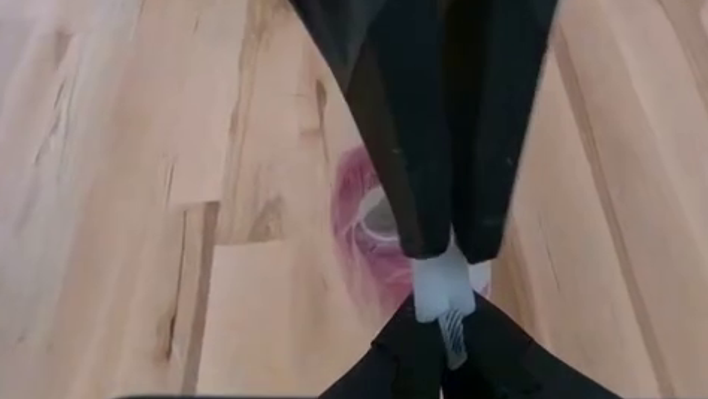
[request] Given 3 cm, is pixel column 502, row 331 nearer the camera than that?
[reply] no
